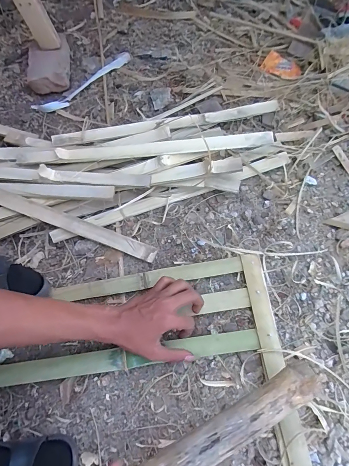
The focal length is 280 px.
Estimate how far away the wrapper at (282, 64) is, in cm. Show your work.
Edges: (264, 58), (298, 77)
Real span: about 9.6 cm
Span in pixels = sqrt((298 - 264)^2 + (77 - 58)^2) = 39 px
Depth = focal length * real span / span in pixels = 280 * 9.6 / 39 = 68.9 cm
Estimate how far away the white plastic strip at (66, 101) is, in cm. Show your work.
Edges: (37, 110), (130, 56)
Real span: about 27.1 cm
Span in pixels = sqrt((130 - 37)^2 + (110 - 56)^2) = 108 px
Depth = focal length * real span / span in pixels = 280 * 27.1 / 108 = 70.3 cm
